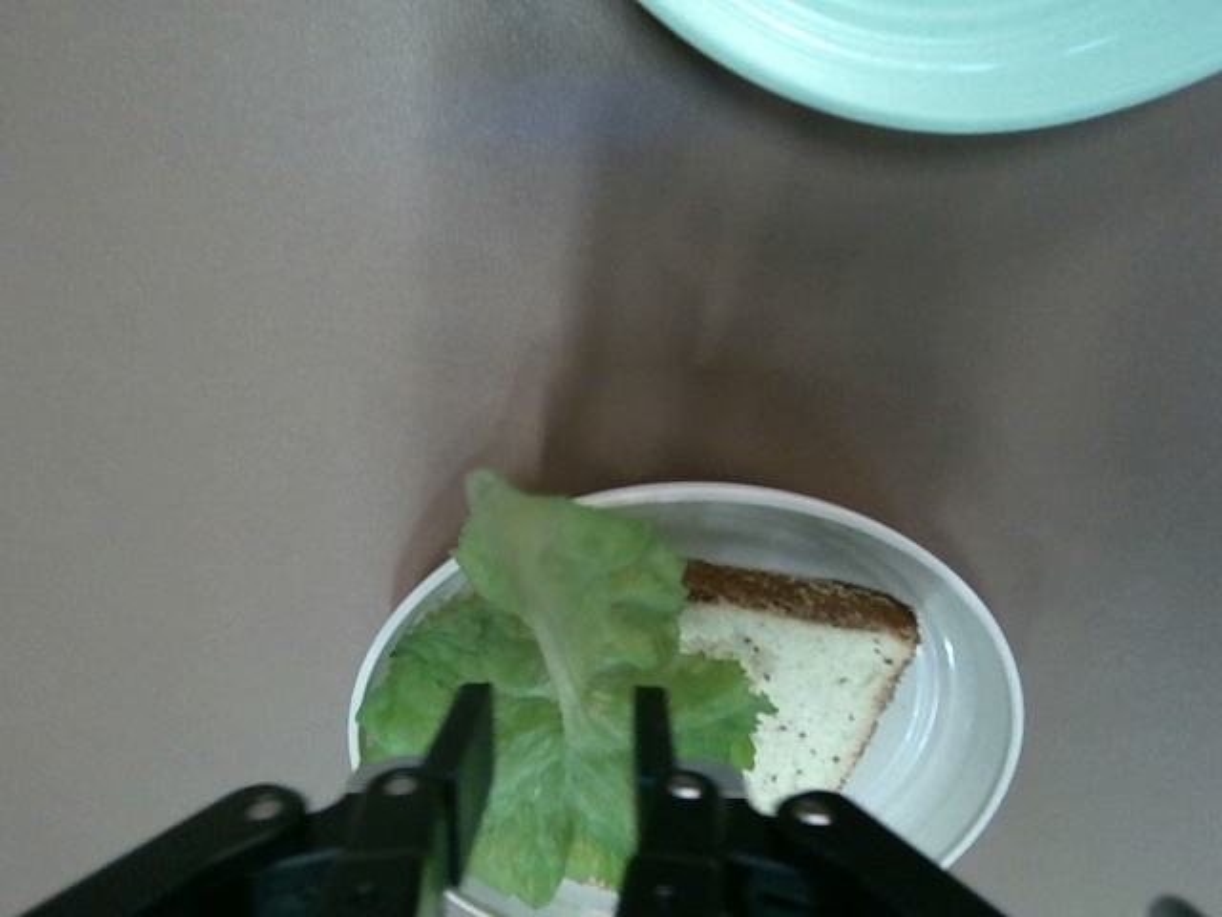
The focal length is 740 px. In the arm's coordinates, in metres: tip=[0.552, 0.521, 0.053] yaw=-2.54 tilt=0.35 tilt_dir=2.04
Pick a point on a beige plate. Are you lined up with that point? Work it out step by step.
Beige plate: at (959, 711)
Going straight down, the gripper lands at: (567, 731)
Gap right in the picture ≈ 0.113 m
Gap up in the picture ≈ -0.040 m (measured in the arm's xy plane; from this camera angle, the point appears above the landing spot)
Picture right, in the arm's axes = (cos(yaw), sin(yaw)) = (cos(-2.54), sin(-2.54)) = (-0.824, -0.566)
Picture up, in the arm's axes = (-sin(yaw), cos(yaw)) = (0.566, -0.824)
Move = gap right * picture right + gap up * picture up = 0.113 * (-0.824, -0.566) + (-0.040) * (0.566, -0.824) = (-0.116, -0.031) m
Goal = tip + move = (0.552, 0.521) + (-0.116, -0.031) = (0.436, 0.490) m
Length of the move = sqrt((-0.116)^2 + (-0.031)^2) = 0.120 m
Lined up (within 0.02 m)? 0.120 >= 0.02, so no
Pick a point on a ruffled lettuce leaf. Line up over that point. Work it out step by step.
Ruffled lettuce leaf: at (566, 608)
Going straight down, the gripper lands at: (567, 731)
Gap right in the picture ≈ 0.001 m
Gap up in the picture ≈ 0.027 m
Picture right, in the arm's axes = (cos(yaw), sin(yaw)) = (cos(-2.54), sin(-2.54)) = (-0.824, -0.566)
Picture up, in the arm's axes = (-sin(yaw), cos(yaw)) = (0.566, -0.824)
Move = gap right * picture right + gap up * picture up = 0.001 * (-0.824, -0.566) + 0.027 * (0.566, -0.824) = (0.014, -0.023) m
Goal = tip + move = (0.552, 0.521) + (0.014, -0.023) = (0.566, 0.498) m
Length of the move = sqrt(0.014^2 + (-0.023)^2) = 0.027 m
Lined up before moving (within 0.02 m)? 0.027 >= 0.02, so no
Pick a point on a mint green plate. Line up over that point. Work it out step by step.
Mint green plate: at (953, 58)
Going straight down, the gripper lands at: (567, 731)
Gap right in the picture ≈ 0.075 m
Gap up in the picture ≈ 0.133 m
Picture right, in the arm's axes = (cos(yaw), sin(yaw)) = (cos(-2.54), sin(-2.54)) = (-0.824, -0.566)
Picture up, in the arm's axes = (-sin(yaw), cos(yaw)) = (0.566, -0.824)
Move = gap right * picture right + gap up * picture up = 0.075 * (-0.824, -0.566) + 0.133 * (0.566, -0.824) = (0.013, -0.152) m
Goal = tip + move = (0.552, 0.521) + (0.013, -0.152) = (0.565, 0.369) m
Length of the move = sqrt(0.013^2 + (-0.152)^2) = 0.153 m
Lined up before moving (within 0.02 m)? 0.153 >= 0.02, so no
